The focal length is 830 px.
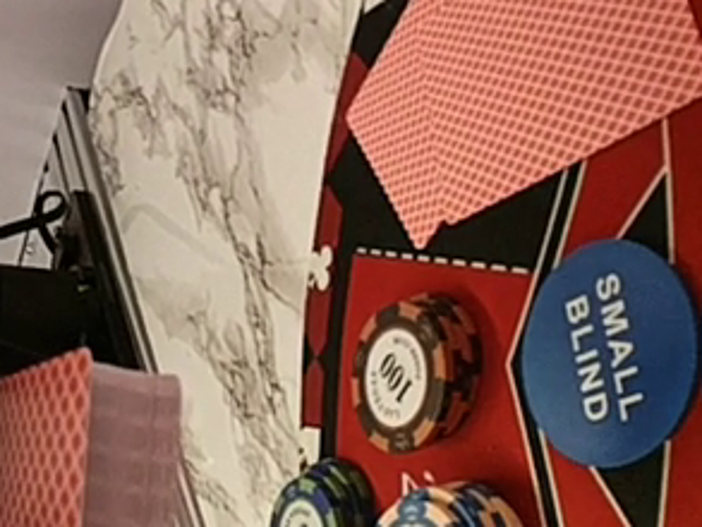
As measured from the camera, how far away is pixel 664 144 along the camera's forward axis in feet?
0.559

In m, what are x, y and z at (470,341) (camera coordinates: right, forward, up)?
(0.031, 0.212, -0.020)

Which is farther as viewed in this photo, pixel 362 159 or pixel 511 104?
pixel 362 159

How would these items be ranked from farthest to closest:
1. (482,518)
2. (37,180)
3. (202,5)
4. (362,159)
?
1. (37,180)
2. (202,5)
3. (362,159)
4. (482,518)

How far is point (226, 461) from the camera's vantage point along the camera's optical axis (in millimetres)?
325

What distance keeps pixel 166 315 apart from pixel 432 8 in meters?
0.218

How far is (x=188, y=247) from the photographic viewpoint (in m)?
0.382

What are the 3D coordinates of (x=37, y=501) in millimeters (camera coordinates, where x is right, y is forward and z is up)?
(-35, 87, -28)

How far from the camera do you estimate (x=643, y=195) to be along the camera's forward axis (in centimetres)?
17.5

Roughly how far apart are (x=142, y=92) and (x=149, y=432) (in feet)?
1.347

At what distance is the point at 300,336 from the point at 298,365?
1.0cm

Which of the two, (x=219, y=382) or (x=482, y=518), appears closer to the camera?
(x=482, y=518)

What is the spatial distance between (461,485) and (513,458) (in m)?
0.014

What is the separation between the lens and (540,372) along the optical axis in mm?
189

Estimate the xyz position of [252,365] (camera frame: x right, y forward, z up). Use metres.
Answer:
(-0.037, 0.317, -0.039)

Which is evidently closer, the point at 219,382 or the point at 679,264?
the point at 679,264

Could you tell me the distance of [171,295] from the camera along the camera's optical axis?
1.279 feet

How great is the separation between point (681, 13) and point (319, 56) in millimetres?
157

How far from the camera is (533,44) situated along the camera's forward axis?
20.4 cm

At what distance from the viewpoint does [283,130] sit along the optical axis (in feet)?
1.036

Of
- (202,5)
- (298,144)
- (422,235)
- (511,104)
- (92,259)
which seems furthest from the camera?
(92,259)

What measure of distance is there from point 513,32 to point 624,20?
37mm

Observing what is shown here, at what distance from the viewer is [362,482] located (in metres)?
0.244
